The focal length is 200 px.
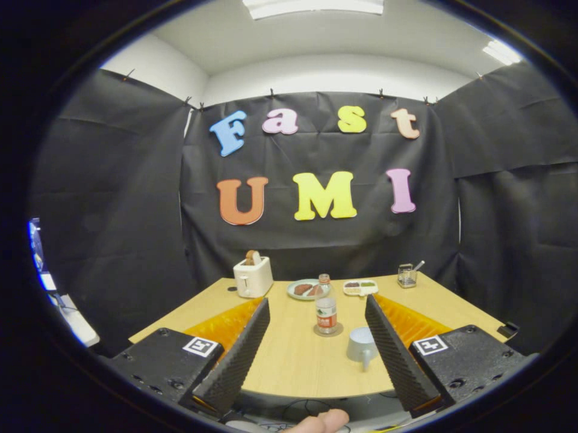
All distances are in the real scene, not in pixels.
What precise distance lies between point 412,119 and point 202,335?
1625 millimetres

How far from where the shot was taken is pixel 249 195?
1138mm

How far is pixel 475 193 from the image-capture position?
0.799 meters

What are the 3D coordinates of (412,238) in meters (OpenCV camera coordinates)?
(0.737, 0.148, 1.016)

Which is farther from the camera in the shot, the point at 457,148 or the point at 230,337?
the point at 457,148

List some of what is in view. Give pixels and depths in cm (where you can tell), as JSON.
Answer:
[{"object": "wooden table", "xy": [292, 361], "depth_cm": 36.1}, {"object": "small divided tray", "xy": [360, 287], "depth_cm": 77.9}, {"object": "grey-blue cup", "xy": [361, 344], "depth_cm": 31.6}, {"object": "small clear bottle", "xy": [326, 313]}, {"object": "clear holder", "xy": [406, 275]}, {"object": "white toaster", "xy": [253, 276], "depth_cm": 79.1}]

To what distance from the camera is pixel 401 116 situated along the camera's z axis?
1.082 m

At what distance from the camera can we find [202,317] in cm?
60.4

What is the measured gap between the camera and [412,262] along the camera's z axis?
1.000 meters

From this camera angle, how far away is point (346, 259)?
3.409 ft

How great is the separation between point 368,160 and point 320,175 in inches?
12.85

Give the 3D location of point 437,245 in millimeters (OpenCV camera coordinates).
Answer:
(932, 203, 981)

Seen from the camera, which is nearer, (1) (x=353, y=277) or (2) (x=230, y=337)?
(2) (x=230, y=337)

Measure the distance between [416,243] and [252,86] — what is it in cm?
179.9

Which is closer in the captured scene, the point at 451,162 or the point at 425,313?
the point at 425,313

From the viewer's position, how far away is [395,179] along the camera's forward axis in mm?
1052

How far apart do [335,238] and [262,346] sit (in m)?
0.765

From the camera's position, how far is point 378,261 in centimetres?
102.8
